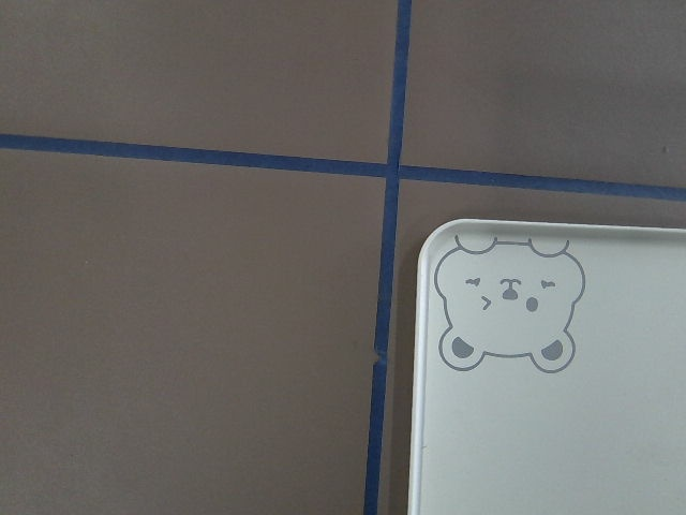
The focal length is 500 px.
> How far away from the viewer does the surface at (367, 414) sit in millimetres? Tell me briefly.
The range from the camera to the surface at (367, 414) is 361 mm.
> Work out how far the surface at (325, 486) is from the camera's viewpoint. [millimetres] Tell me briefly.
The camera is separated from the surface at (325, 486) by 359 mm.
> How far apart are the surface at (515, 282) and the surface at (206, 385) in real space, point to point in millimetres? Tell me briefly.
The distance of the surface at (515, 282) from the surface at (206, 385) is about 235 mm.
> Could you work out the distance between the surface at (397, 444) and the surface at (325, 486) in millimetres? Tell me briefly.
Going straight from the surface at (397, 444) to the surface at (325, 486) covers 60 mm.
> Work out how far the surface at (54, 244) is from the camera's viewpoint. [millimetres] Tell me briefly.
From the viewpoint of this photo, the surface at (54, 244) is 349 mm away.
